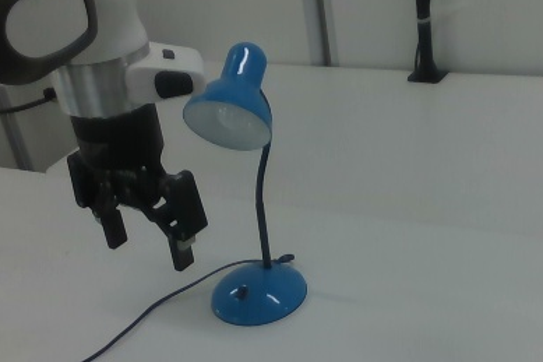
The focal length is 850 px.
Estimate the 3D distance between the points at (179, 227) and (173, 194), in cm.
3.5
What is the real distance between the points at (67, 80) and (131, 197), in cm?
12.6
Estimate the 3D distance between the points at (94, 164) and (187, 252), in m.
0.120
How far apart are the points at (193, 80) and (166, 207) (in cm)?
12.8
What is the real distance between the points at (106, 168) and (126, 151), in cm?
2.5
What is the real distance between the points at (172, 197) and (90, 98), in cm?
11.1
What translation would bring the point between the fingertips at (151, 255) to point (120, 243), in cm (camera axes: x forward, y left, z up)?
2.2, 3.6, 1.1
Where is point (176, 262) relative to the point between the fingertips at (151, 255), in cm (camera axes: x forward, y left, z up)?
-3.9, -3.2, -0.6
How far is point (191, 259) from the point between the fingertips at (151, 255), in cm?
5.7
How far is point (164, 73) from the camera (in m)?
0.719
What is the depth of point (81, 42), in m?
0.656
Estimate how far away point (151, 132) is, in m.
0.758
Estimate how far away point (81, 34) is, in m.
0.647
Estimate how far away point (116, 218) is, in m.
0.857
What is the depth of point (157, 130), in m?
0.767
